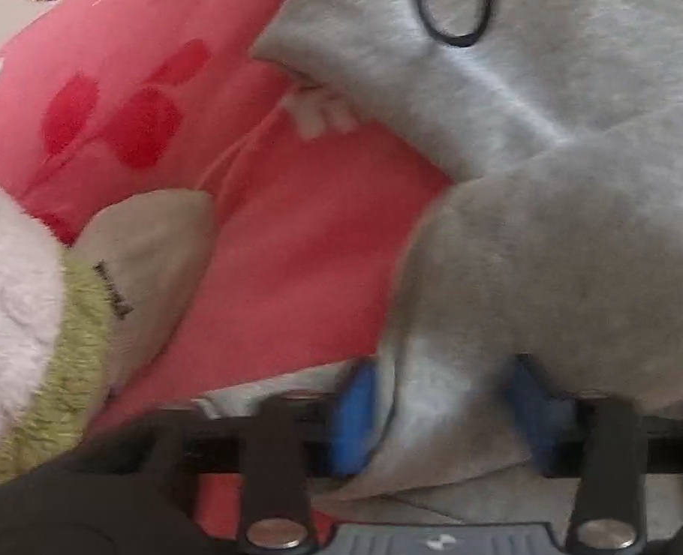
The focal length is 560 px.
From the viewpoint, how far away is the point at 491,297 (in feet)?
0.488

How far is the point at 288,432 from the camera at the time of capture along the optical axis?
88mm

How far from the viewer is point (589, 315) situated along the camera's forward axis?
14.1cm

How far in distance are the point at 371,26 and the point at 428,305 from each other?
126 millimetres

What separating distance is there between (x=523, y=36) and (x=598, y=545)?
7.94 inches

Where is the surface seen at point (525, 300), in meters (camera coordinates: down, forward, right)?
(0.006, 0.147, 0.050)

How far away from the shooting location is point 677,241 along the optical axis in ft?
0.421

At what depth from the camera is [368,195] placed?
8.48 inches

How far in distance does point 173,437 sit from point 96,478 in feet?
0.057

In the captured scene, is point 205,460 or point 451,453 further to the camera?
point 451,453

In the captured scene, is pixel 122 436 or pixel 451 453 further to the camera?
pixel 451 453

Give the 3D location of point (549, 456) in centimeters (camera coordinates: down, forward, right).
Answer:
(3.3, 9.2, 3.6)

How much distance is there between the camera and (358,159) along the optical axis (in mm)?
223

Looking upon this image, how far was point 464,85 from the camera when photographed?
7.56 inches

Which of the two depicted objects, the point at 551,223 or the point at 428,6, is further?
the point at 428,6

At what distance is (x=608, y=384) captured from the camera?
0.452 feet

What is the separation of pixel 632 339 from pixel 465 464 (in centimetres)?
5.7

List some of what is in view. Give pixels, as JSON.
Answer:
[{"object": "red flowered blanket", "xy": [251, 197]}]
